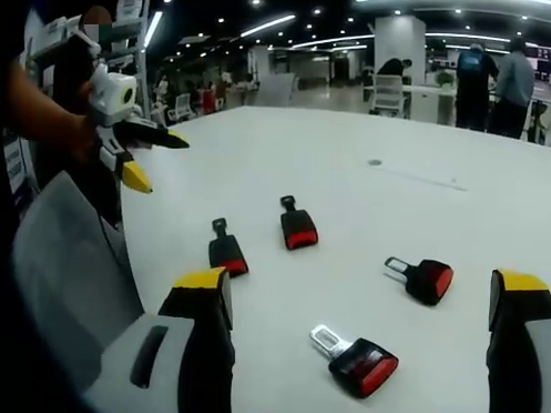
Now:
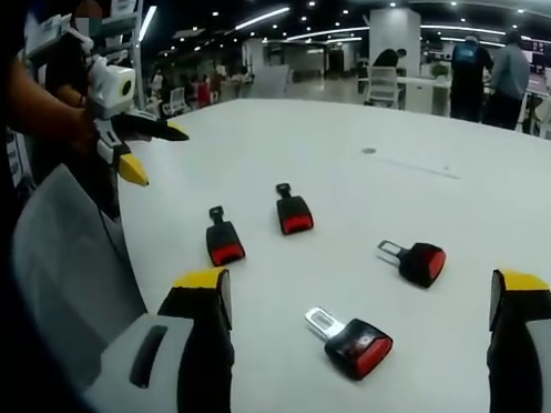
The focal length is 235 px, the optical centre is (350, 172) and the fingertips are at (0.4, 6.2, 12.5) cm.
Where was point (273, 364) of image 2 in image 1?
[276, 380]
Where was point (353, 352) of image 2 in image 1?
[358, 372]
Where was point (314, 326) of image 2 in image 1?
[318, 344]
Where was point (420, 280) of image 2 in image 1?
[427, 298]
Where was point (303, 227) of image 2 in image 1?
[307, 242]
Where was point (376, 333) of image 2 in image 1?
[382, 353]
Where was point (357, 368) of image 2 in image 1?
[362, 386]
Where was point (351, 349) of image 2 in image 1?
[357, 368]
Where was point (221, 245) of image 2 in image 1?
[223, 260]
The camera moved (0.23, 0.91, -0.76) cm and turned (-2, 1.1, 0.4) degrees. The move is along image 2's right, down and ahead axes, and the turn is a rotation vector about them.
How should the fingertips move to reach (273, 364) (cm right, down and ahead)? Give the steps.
Match in image 1: (276, 380)
Lens distortion: too large to triangulate
Depth by eye ~ 16.3 cm
Right of the camera ~ -7.6 cm
Down from the camera ~ 18.9 cm
Offset = (right, down, depth) - fingertips = (-7.6, 18.9, 16.3) - (0.4, 6.2, 12.5) = (-8.0, 12.7, 3.8) cm
Between the fingers? no
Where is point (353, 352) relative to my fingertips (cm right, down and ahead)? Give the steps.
Match in image 1: (358, 372)
Lens distortion: too large to triangulate
Depth by eye ~ 16.5 cm
Right of the camera ~ 0.2 cm
Down from the camera ~ 16.2 cm
Offset = (right, down, depth) - fingertips = (0.2, 16.2, 16.5) - (0.4, 6.2, 12.5) = (-0.2, 10.0, 4.0) cm
Between the fingers? no
